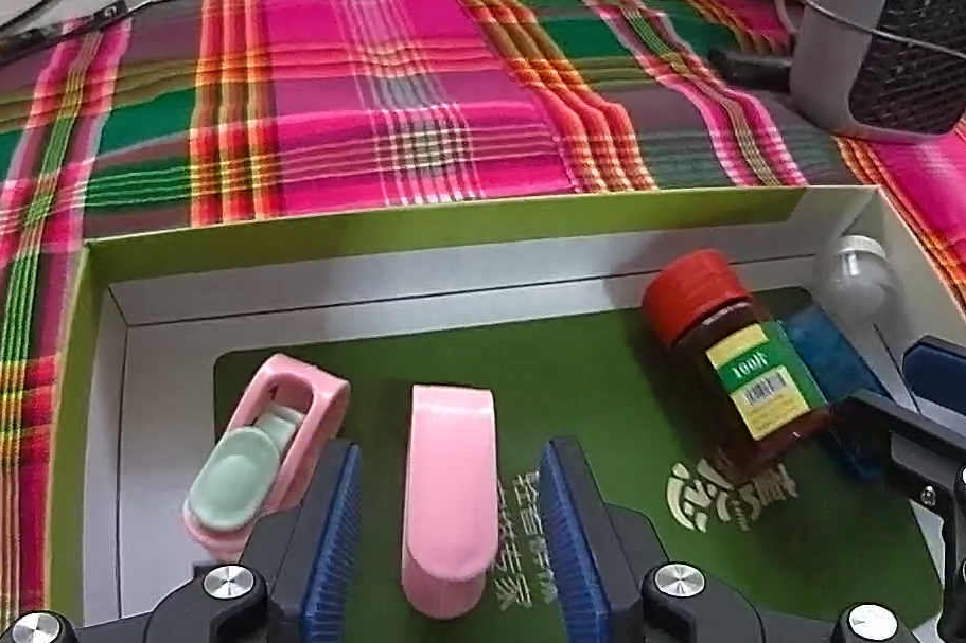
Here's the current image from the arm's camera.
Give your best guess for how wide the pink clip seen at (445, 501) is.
approx. 1.8 centimeters

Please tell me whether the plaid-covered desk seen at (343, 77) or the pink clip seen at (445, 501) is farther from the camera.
the plaid-covered desk

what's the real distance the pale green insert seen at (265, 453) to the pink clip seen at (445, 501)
approx. 3.7 centimeters

